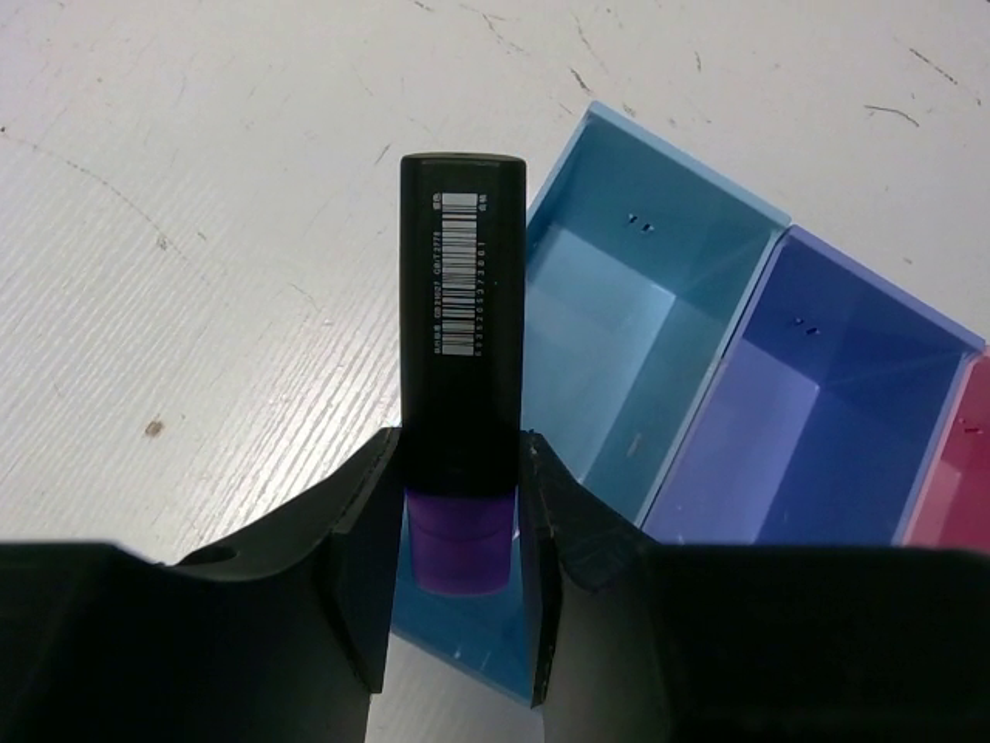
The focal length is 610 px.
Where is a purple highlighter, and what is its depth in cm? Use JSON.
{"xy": [461, 205], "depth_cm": 12.1}
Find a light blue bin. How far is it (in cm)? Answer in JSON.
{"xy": [647, 254], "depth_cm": 24.4}
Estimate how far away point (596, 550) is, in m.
0.08
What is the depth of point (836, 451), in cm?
23.1
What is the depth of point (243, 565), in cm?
6.8
